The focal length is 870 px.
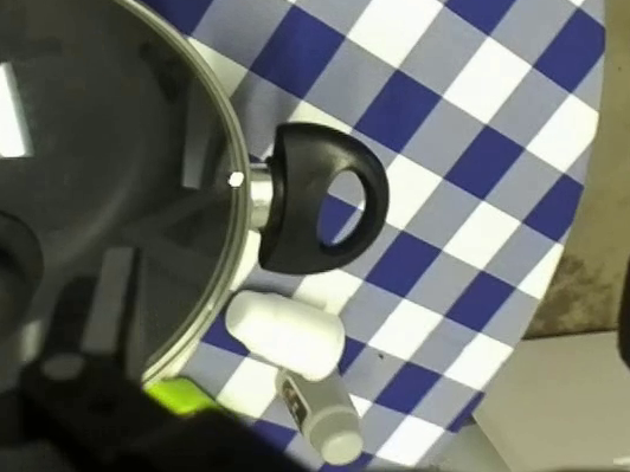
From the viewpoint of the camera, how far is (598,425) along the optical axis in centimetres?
170.9

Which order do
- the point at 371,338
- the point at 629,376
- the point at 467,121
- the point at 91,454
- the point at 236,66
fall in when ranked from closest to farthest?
the point at 91,454 → the point at 236,66 → the point at 467,121 → the point at 371,338 → the point at 629,376

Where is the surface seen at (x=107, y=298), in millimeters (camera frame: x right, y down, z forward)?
(-33, 10, 134)

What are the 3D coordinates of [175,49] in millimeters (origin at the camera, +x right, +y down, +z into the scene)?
(-56, -75, 340)

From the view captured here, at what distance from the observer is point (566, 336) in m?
1.923

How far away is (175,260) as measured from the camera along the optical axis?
39.5cm

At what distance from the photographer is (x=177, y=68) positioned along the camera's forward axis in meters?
0.348

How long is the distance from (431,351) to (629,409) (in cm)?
123.5

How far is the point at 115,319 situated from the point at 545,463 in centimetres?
159.2

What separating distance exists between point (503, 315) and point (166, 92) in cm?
38.3

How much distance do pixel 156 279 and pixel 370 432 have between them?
33.8 cm

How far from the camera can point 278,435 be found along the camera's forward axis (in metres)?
0.651

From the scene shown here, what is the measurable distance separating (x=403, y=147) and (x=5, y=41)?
0.945 ft

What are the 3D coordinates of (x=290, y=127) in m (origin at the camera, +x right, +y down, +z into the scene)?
(-0.011, -0.050, 0.397)

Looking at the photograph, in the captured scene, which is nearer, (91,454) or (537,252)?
(91,454)

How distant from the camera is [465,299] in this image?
0.638 m

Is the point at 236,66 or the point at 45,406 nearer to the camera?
the point at 45,406

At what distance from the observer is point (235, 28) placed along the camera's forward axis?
0.460 metres

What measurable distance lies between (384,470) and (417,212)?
24.7 cm

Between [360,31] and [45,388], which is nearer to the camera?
[45,388]

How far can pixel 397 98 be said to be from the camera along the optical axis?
0.522 meters

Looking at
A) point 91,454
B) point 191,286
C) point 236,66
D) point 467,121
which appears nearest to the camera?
point 91,454

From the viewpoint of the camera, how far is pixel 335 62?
49.4cm
